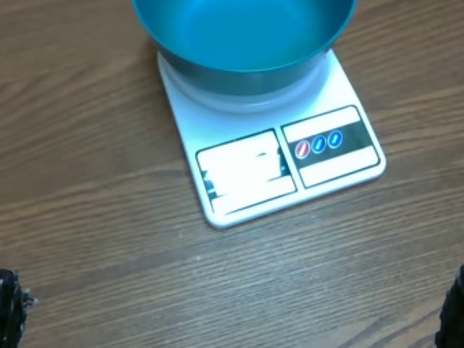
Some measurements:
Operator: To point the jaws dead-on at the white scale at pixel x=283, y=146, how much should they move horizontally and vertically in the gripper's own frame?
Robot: Shift 3.4 cm right and 9.0 cm down.
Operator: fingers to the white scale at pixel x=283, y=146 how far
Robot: 26.7 cm away.
